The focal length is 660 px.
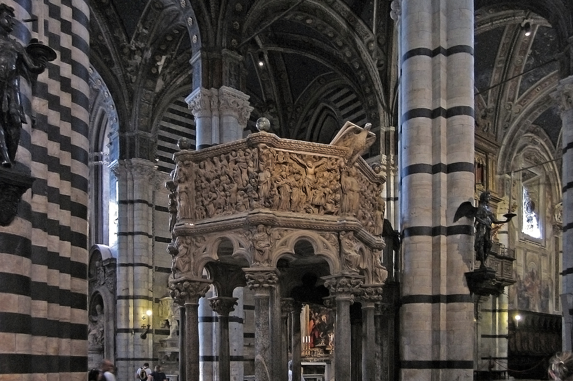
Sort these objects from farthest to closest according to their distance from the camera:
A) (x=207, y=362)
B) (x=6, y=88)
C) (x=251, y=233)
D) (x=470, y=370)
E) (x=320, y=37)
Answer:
(x=320, y=37) > (x=207, y=362) > (x=470, y=370) > (x=251, y=233) > (x=6, y=88)

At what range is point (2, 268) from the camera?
248 inches

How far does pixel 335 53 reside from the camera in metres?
22.0

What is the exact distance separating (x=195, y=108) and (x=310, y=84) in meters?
8.73

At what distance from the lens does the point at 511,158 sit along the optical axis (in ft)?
84.3

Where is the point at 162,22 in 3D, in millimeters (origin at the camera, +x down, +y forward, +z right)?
(-5234, 20594, -3866)

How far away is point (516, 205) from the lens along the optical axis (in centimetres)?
2792

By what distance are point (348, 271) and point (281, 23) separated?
1409 centimetres

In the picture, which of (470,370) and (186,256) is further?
(470,370)

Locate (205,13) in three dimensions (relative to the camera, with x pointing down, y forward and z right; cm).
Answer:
(-470, 1758, -215)

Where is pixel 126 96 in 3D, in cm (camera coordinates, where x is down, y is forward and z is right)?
(-317, 2236, -540)

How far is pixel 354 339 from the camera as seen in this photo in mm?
12859

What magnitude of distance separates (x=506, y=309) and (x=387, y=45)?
10.2 m

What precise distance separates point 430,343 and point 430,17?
19.8 feet

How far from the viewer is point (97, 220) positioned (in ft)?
84.4

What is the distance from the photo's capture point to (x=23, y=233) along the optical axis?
656 centimetres

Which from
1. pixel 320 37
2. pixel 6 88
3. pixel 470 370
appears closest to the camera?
pixel 6 88

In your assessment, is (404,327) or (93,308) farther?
(93,308)

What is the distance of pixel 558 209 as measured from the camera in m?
31.5

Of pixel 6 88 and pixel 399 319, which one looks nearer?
pixel 6 88

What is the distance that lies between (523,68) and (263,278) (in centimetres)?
1808

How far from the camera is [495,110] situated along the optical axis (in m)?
24.5

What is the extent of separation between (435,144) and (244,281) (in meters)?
4.32
